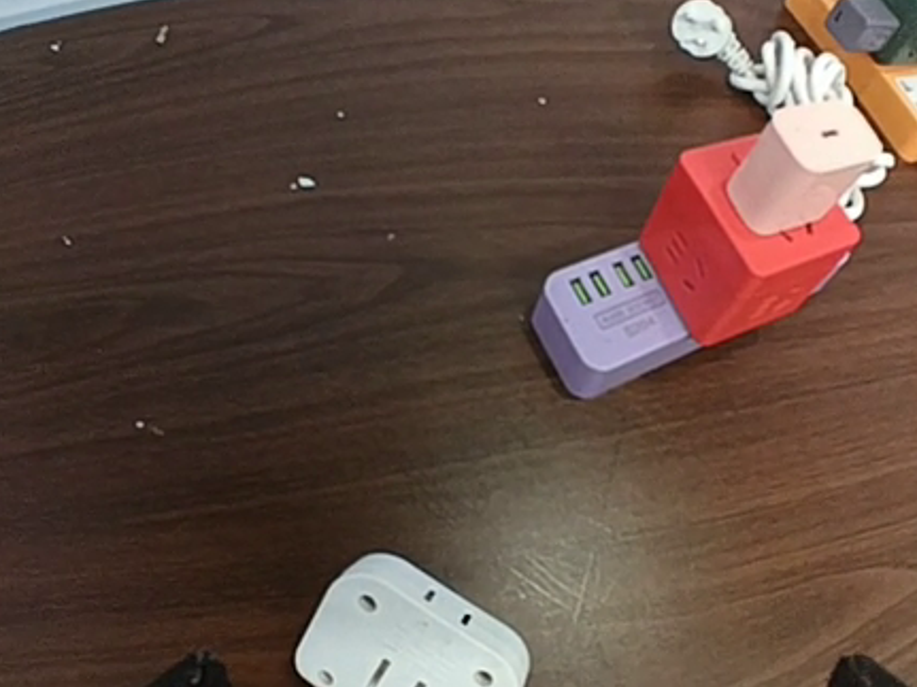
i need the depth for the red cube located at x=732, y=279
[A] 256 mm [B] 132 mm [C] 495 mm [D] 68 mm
[A] 256 mm
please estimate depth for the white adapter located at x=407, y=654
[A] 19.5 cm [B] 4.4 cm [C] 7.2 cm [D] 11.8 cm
[A] 19.5 cm
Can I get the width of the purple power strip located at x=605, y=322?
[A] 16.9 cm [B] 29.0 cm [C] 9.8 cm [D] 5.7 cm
[D] 5.7 cm
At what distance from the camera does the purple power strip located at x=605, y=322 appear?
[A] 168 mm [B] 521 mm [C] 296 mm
[C] 296 mm
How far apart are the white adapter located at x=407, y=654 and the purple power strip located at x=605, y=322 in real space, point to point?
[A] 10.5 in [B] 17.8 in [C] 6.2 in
[C] 6.2 in
